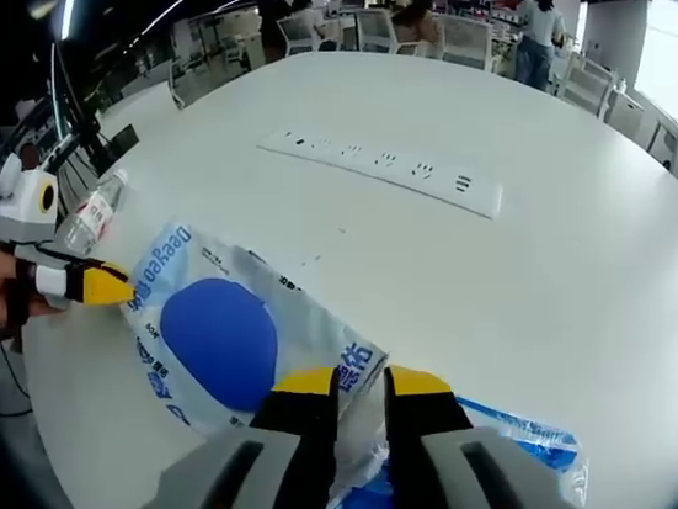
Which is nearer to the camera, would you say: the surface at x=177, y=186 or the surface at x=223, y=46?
the surface at x=177, y=186
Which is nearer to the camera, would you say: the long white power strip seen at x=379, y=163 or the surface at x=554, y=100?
the long white power strip seen at x=379, y=163
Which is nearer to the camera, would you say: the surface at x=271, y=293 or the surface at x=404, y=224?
the surface at x=271, y=293
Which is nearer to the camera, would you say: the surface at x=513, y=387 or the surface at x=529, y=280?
the surface at x=513, y=387
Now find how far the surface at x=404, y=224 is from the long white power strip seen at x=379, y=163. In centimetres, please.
about 8.9cm
